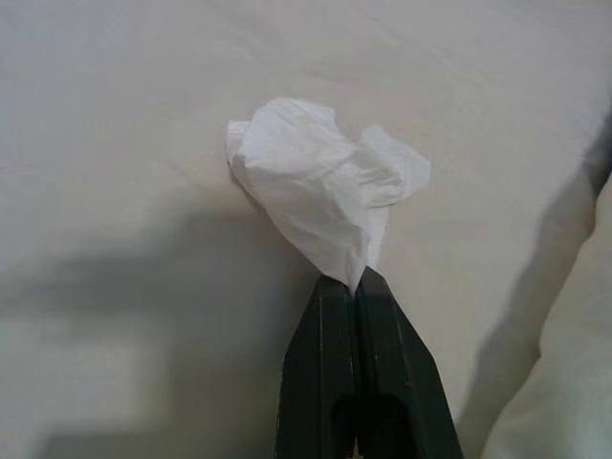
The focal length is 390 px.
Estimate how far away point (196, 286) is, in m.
0.089
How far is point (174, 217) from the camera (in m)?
0.094
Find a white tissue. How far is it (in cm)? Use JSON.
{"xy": [326, 188], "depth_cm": 9.5}
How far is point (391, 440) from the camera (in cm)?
6.0
